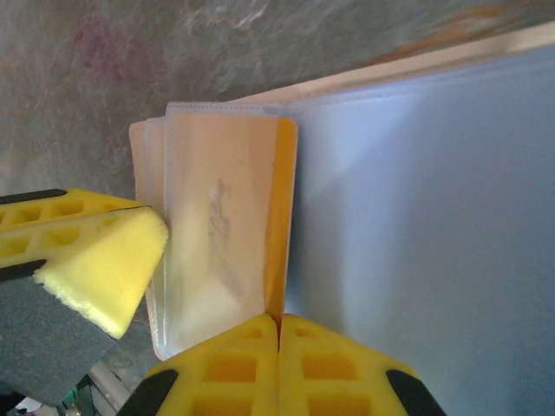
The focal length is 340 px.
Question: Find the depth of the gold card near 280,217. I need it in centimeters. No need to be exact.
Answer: 9 centimeters

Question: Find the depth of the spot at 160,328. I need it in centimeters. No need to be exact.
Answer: 15 centimeters

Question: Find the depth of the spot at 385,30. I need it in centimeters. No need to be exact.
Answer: 7 centimeters

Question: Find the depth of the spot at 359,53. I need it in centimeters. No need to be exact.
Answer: 7 centimeters

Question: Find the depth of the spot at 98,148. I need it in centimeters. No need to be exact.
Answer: 17 centimeters

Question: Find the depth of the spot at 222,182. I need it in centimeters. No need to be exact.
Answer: 10 centimeters

